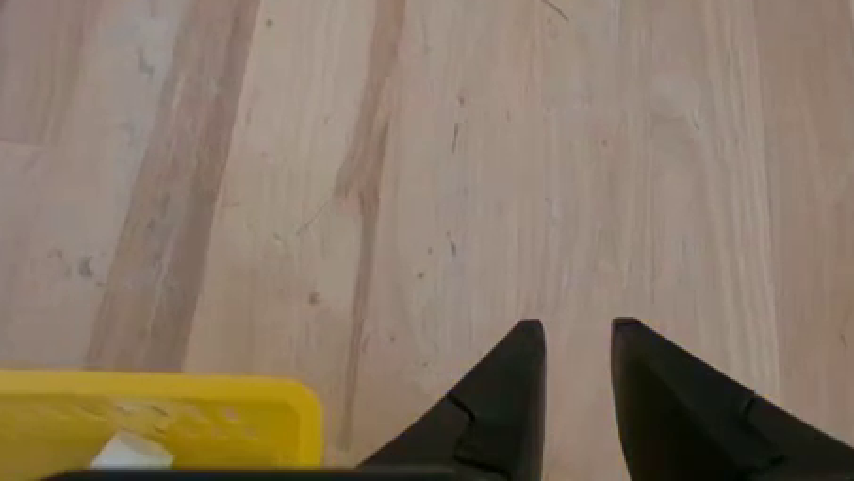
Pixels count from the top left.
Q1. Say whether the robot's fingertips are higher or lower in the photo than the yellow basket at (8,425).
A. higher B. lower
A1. A. higher

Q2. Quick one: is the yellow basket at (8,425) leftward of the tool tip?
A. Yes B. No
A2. A. Yes

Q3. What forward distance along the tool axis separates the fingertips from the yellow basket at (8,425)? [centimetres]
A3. 1.4 centimetres.

